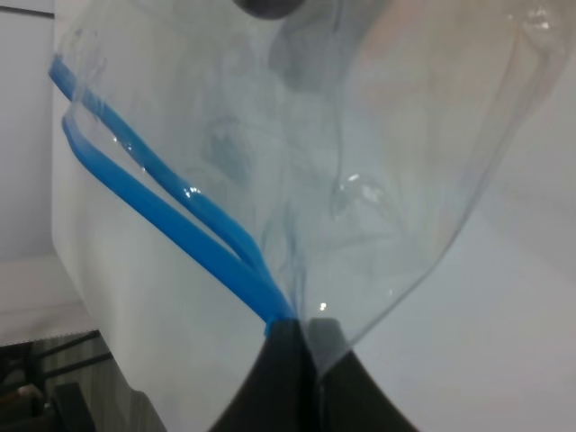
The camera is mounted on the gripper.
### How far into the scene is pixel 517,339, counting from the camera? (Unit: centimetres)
21.3 cm from the camera.

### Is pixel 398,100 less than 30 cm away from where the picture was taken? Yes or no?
Yes

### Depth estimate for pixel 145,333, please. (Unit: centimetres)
Somewhere near 54.9 cm.

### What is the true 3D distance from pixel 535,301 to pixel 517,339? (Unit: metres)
Around 0.018 m, point to point.

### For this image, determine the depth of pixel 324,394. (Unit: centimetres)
Maybe 8.7 cm.

